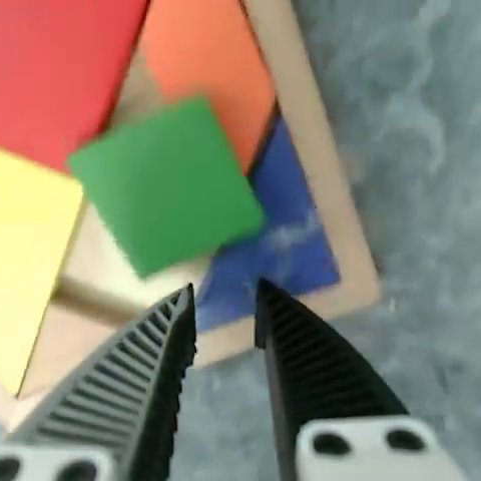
Where would you grab the square wooden tray seen at x=315, y=135, its left or right side, to pull it out toward the nearest side edge of the image? Format: JSON
=> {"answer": "right"}
Suppose a haze effect is added that grows stronger toward the bottom of the picture; which of the green square or the red triangle looks hazier? Format: JSON
=> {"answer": "the green square"}
Would the left-right distance between the red triangle and the green square start shrinking if the red triangle rolled toward the right of the picture? Format: JSON
=> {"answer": "yes"}
To set a cup at the far right of the pair in the image, next to which object should it go, the green square or the red triangle? Format: JSON
=> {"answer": "the green square"}
If fog creeps into the image from the bottom edge, which of the red triangle or the green square is swallowed first? Format: JSON
=> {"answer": "the green square"}
